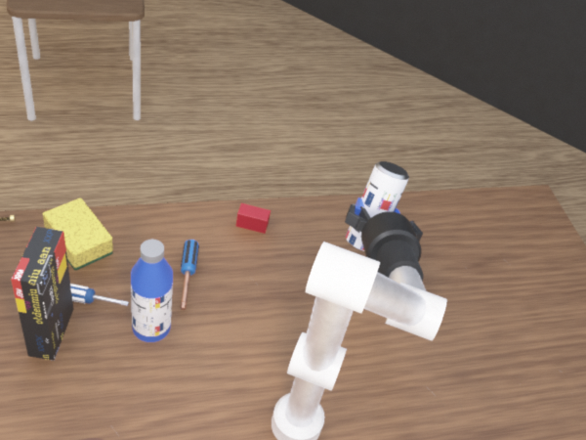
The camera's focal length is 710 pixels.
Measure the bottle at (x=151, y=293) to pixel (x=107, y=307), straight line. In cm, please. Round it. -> Approximately 15 centimetres
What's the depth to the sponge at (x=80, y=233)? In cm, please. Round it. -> Approximately 109 centimetres
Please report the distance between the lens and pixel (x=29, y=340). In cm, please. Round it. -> Approximately 95 centimetres
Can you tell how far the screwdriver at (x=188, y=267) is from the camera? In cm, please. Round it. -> Approximately 110 centimetres
